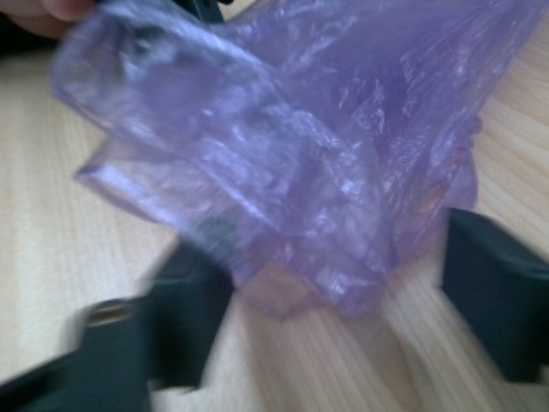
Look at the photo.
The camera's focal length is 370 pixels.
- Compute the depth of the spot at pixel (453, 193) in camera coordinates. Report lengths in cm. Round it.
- I'd say 13 centimetres.
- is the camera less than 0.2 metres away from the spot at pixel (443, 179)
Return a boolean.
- true
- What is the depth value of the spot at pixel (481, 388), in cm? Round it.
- Somewhere near 10 centimetres.
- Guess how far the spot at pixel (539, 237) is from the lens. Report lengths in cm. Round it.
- That's 13 centimetres.
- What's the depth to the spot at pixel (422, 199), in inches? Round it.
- Roughly 5 inches.
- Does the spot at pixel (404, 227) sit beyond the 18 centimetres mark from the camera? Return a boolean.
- false
